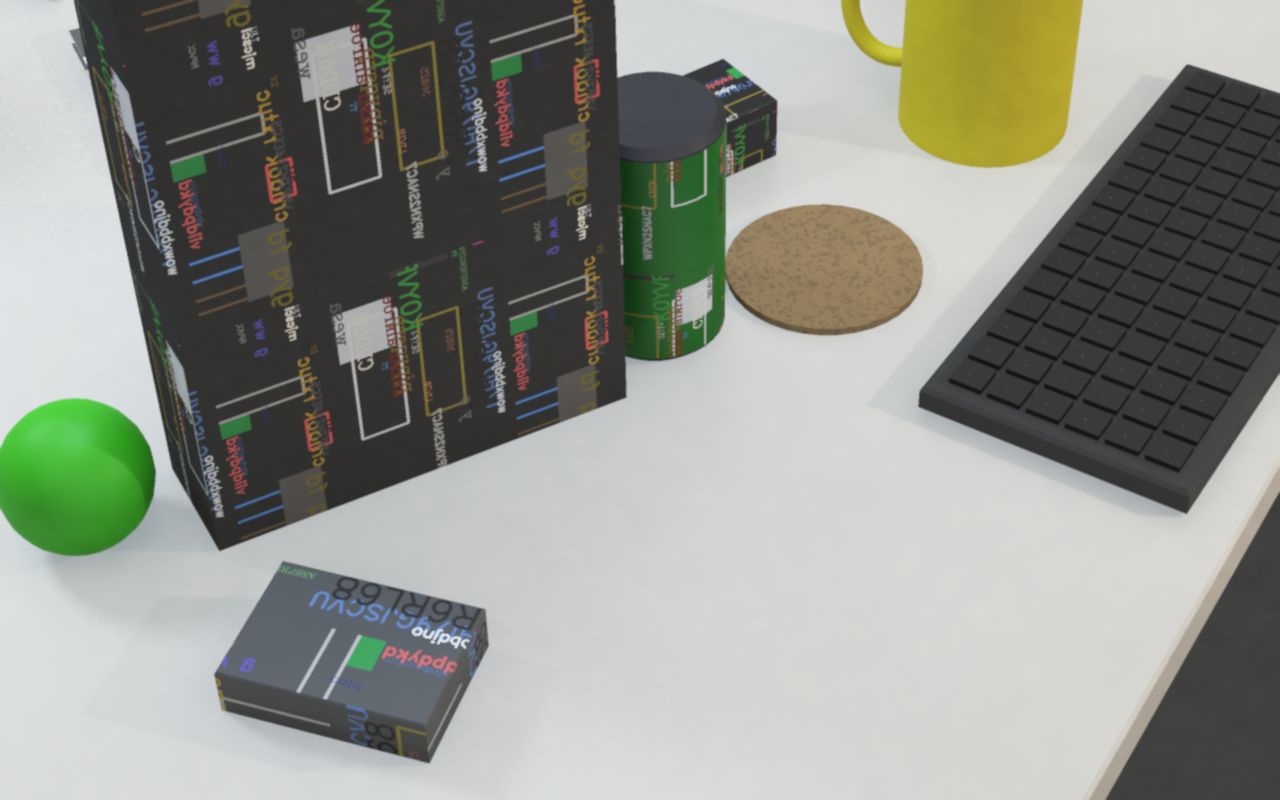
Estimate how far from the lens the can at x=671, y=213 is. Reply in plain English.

Depth: 103.7 cm.

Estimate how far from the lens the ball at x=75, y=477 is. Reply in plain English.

Depth: 96.8 cm.

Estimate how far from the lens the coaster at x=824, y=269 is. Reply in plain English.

Depth: 114.0 cm.

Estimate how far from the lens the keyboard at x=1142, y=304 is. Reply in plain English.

Depth: 110.0 cm.

